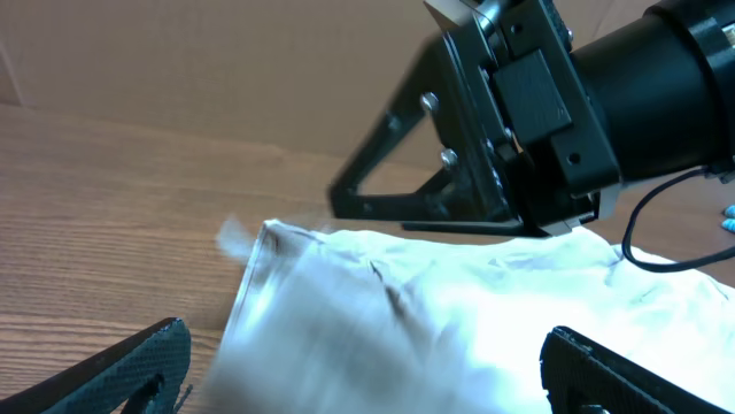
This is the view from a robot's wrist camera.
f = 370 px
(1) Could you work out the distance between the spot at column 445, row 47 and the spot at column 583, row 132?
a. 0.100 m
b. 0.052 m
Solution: b
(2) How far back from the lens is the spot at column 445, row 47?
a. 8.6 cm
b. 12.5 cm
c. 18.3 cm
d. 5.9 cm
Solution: b
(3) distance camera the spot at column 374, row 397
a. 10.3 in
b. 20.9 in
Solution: a
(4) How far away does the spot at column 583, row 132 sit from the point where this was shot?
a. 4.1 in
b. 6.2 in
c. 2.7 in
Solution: a
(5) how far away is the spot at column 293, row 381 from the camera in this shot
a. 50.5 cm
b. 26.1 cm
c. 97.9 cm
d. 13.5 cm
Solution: b
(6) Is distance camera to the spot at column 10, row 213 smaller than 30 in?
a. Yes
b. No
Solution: a
